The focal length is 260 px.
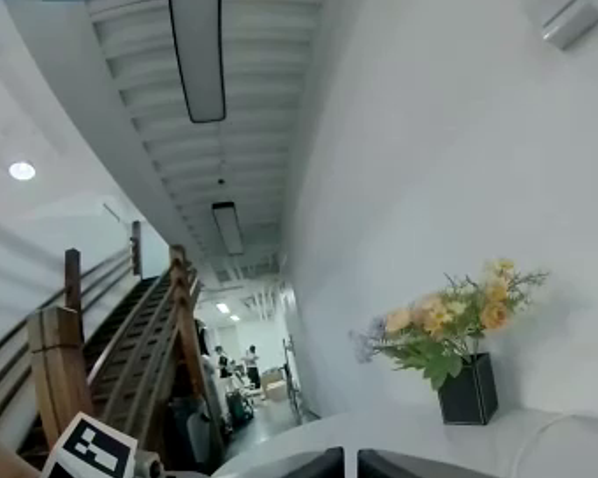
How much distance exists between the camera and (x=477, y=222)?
47.6cm

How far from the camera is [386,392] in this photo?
91.6 centimetres

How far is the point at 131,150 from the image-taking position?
1.99 meters

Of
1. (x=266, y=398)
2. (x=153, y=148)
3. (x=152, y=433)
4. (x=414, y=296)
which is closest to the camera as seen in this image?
(x=414, y=296)

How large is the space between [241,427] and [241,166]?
3812 mm

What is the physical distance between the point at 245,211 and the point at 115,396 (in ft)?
8.73

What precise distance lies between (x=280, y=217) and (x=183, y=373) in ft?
7.85

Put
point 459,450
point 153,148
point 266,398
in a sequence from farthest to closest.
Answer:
point 266,398
point 153,148
point 459,450

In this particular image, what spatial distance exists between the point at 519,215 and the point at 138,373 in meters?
2.37

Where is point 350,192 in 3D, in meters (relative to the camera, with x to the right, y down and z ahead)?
(0.220, -0.208, 1.175)

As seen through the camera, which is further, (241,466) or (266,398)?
(266,398)

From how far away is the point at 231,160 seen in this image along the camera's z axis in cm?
260.5

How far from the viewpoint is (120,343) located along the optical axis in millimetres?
1428

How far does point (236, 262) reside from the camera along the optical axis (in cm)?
462.8

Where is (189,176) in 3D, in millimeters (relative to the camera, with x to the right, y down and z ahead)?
(-1082, -642, 2691)

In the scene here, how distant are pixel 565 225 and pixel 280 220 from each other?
3.59 metres

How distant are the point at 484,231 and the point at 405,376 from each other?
575 millimetres

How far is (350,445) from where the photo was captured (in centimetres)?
41.3

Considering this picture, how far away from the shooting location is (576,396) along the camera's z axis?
222mm

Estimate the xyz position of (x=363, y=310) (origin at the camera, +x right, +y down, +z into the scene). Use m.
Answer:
(0.285, 0.313, 1.134)

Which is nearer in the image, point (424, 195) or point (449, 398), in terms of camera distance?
point (449, 398)

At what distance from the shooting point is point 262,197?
3305 mm

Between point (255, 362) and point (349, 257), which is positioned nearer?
point (349, 257)
